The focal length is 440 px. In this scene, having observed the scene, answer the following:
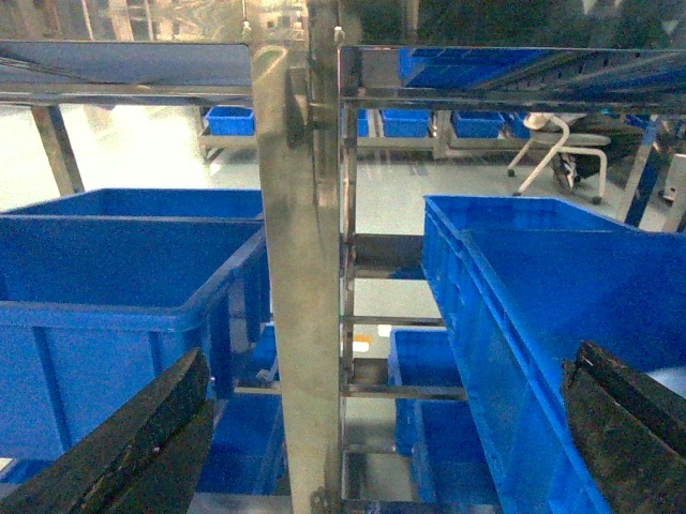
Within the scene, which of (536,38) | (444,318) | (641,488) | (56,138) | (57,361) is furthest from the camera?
(56,138)

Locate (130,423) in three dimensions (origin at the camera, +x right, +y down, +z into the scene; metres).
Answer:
(-0.039, 0.027, 0.075)

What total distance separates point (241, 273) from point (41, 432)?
0.792 ft

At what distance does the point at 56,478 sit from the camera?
66 millimetres

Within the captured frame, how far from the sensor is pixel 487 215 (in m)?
0.999

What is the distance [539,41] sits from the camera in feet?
0.582

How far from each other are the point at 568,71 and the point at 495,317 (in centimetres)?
23.9

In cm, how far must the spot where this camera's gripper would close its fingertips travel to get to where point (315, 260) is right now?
13.3

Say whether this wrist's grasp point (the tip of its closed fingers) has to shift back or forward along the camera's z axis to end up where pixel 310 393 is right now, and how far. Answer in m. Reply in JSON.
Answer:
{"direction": "forward", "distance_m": 0.174}

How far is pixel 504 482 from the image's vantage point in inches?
15.41

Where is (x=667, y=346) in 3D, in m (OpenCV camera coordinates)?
(0.463, 0.116, 0.630)

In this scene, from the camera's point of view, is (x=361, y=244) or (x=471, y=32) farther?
(x=361, y=244)

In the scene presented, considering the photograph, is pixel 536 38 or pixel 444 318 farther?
pixel 444 318

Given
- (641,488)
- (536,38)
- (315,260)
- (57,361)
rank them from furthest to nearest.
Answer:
(57,361), (315,260), (536,38), (641,488)

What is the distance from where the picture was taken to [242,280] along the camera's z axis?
512mm

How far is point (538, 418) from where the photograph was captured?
326 mm

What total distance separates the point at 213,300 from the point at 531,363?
0.920 feet

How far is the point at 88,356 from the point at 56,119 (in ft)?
2.571

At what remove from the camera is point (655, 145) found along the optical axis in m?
0.891

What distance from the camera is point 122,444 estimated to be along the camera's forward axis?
71 millimetres

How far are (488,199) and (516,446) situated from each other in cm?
71.9

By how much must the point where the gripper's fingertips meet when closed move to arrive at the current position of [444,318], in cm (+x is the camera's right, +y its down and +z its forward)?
(14.1, 6.0, 59.8)

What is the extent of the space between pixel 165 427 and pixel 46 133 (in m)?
1.089

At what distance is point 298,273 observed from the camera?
231 mm

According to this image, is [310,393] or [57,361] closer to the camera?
[310,393]

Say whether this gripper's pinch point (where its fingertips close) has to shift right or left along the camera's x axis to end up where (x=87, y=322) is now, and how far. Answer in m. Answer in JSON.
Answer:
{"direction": "left", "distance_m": 0.224}

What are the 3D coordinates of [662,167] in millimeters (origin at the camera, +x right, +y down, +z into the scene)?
(655, -211, 904)
